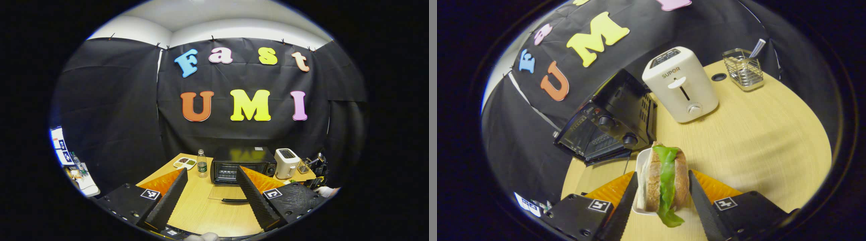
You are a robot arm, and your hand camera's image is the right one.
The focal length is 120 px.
**Question:** What's the depth of the sandwich at (665, 181) in this frame (cm)?
**Answer:** 9.9

**Question:** What's the depth of the light wooden table at (753, 138) in this frame (cm)?
**Answer:** 15.3

**Question:** What's the depth of the surface at (700, 179) in this frame (cm)?
**Answer:** 10.5

**Question:** What's the depth of the surface at (682, 193) in this frame (cm)?
**Answer:** 9.2

**Question:** What's the depth of the surface at (572, 85) in this frame (cm)?
**Answer:** 67.9

**Question:** What's the depth of the surface at (649, 42) in this frame (cm)?
**Answer:** 46.6

